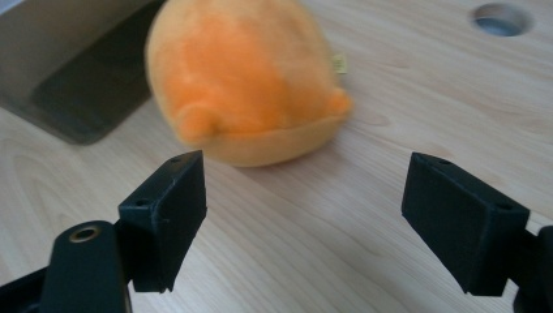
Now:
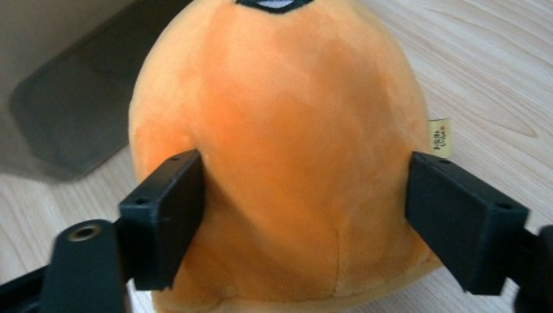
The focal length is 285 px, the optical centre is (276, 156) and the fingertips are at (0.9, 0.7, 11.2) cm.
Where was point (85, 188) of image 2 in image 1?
[105, 147]
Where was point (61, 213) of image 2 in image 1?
[89, 165]
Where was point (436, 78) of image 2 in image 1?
[345, 44]
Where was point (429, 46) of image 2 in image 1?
[338, 25]
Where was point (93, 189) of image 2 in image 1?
[111, 147]
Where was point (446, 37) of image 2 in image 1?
[349, 18]
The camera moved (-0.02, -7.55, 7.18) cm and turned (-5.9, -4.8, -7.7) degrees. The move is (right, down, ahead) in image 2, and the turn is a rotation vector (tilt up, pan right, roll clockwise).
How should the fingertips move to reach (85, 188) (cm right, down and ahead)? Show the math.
Same point in image 1: (105, 147)
Lens distortion: small
Without the rotation = (105, 147) rotated by (5.9, 4.8, 7.7) degrees = (139, 98)
Disparity in y = 98 - 188 = -90 px
Pixels from centre = 98 - 156 = -58 px
Depth = (focal length * move down - pixels from centre * move ahead) / disparity = (285 * (-7.55) - (-58) * 7.18) / (-90) = (-2151.75 - (-416.44)) / (-90) = -1735.31 / (-90) = 19.3 cm
Right of the camera = (x - centre x) * depth / focal length = (85 - 276) * 19.3 / 285 = -12.9 cm
Down from the camera = (y - centre y) * depth / focal length = (188 - 156) * 19.3 / 285 = 2.2 cm
Offset = (right, down, depth) - fingertips = (-12.9, 2.2, 19.3) - (0.9, 0.7, 11.2) = (-13.8, 1.5, 8.1) cm
Between the fingers? no
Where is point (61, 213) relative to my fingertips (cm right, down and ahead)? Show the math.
Same point in image 1: (89, 165)
Lens distortion: small
Without the rotation = (89, 165) rotated by (5.9, 4.8, 7.7) degrees = (123, 113)
Disparity in y = 113 - 213 = -100 px
Pixels from centre = 113 - 156 = -43 px
Depth = (focal length * move down - pixels from centre * move ahead) / disparity = (285 * (-7.55) - (-43) * 7.18) / (-100) = (-2151.75 - (-308.74)) / (-100) = -1843.01 / (-100) = 18.4 cm
Right of the camera = (x - centre x) * depth / focal length = (61 - 276) * 18.4 / 285 = -13.9 cm
Down from the camera = (y - centre y) * depth / focal length = (213 - 156) * 18.4 / 285 = 3.7 cm
Offset = (right, down, depth) - fingertips = (-13.9, 3.7, 18.4) - (0.9, 0.7, 11.2) = (-14.8, 3.0, 7.2) cm
Between the fingers? no
